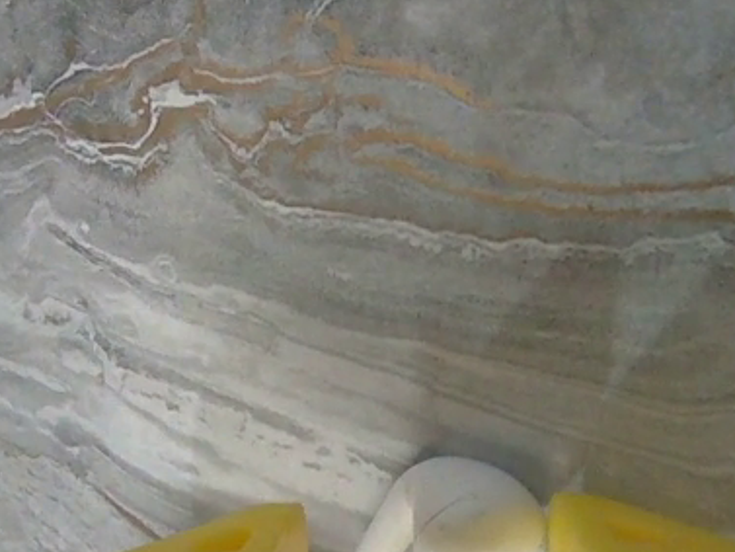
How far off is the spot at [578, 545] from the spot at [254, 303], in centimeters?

5.5

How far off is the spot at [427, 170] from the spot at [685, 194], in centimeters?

2.8

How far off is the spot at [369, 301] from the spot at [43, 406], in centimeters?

8.4

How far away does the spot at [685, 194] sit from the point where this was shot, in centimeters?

7.2

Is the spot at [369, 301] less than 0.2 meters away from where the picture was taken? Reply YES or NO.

YES.

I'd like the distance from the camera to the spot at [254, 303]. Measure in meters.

0.110

